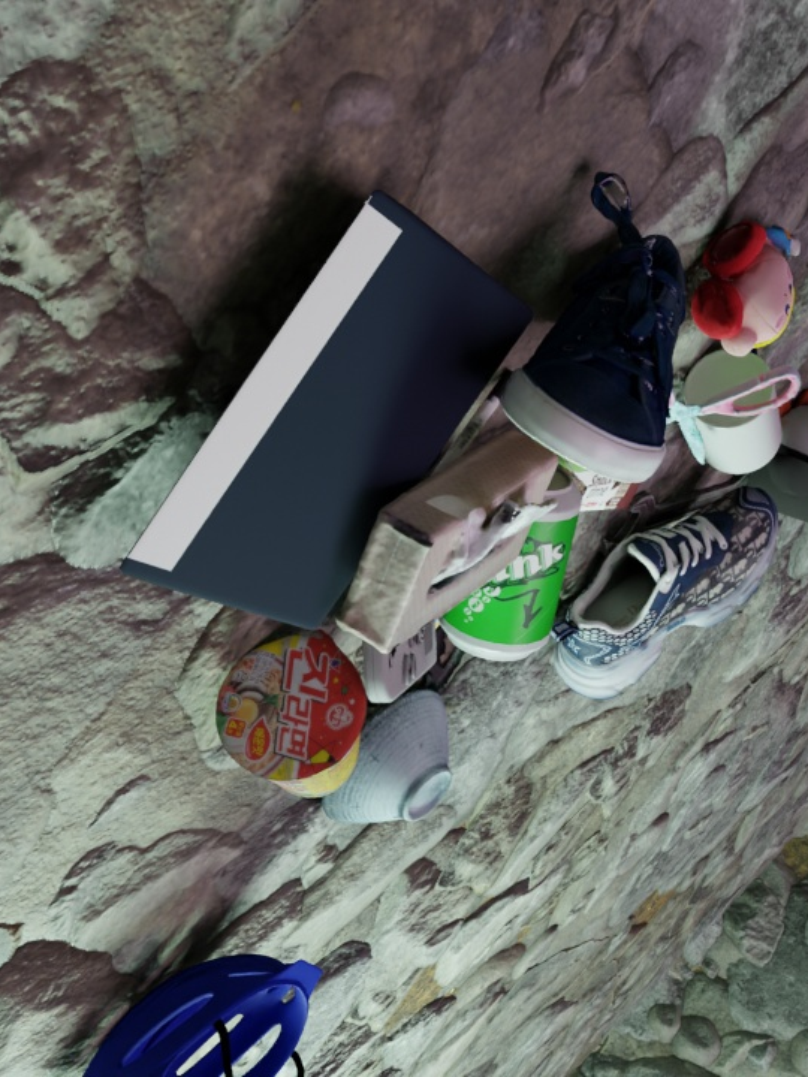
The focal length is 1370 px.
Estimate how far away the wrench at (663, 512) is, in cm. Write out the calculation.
Edge pixels: (605, 536), (745, 476)
Actual span across the view ≈ 15.3 cm
Apparent span = √((745 − 605)² + (536 − 476)²) = 152 px
Depth = focal length × actual span ÷ apparent span = 1370 × 15.3 ÷ 152 = 137.9 cm
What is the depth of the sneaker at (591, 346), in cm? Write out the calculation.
Edge pixels: (666, 236), (566, 463)
Actual span across the view ≈ 15.6 cm
Apparent span = √((666 − 566)² + (463 − 236)²) = 248 px
Depth = focal length × actual span ÷ apparent span = 1370 × 15.6 ÷ 248 = 86.2 cm
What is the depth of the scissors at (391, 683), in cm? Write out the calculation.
Edge pixels: (297, 792), (450, 645)
Actual span across the view ≈ 17.7 cm
Apparent span = √((450 − 297)² + (792 − 645)²) = 212 px
Depth = focal length × actual span ÷ apparent span = 1370 × 17.7 ÷ 212 = 114.4 cm
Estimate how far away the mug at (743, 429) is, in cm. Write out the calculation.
Edge pixels: (724, 351), (724, 473)
Actual span across the view ≈ 11.0 cm
Apparent span = 473 − 351 = 122 px
Depth = focal length × actual span ÷ apparent span = 1370 × 11.0 ÷ 122 = 123.5 cm
